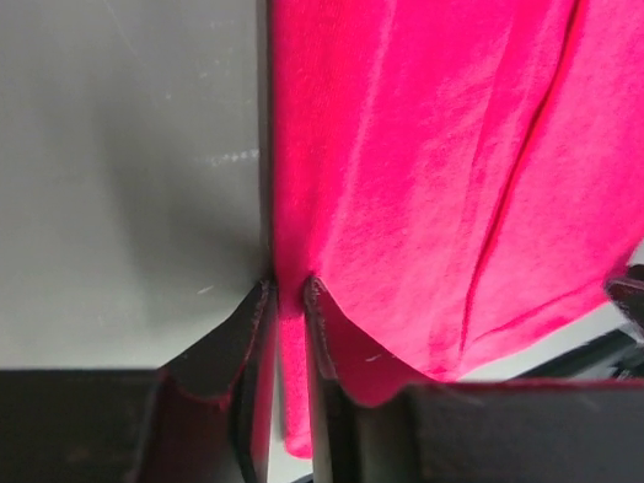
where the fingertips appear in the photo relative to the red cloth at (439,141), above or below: Below.
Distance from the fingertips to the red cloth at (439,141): 6 cm.
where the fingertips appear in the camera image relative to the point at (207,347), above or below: Above.
